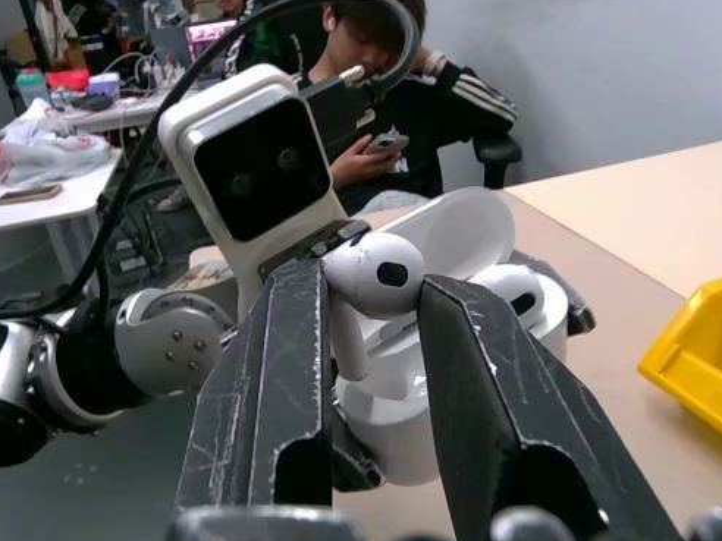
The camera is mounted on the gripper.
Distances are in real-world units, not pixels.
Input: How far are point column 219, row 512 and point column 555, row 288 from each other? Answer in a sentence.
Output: It comes to 11.1 centimetres.
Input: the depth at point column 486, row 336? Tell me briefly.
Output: Estimated at 7.3 centimetres.
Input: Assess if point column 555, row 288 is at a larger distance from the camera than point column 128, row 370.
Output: nope
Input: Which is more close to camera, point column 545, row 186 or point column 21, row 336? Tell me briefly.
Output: Point column 21, row 336, I think.
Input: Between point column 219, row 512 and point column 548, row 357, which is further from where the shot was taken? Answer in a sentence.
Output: Point column 548, row 357 is more distant.
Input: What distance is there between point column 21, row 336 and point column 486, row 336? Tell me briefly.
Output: About 29.7 centimetres apart.
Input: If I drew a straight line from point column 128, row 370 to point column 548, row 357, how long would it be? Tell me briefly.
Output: ~25.2 centimetres
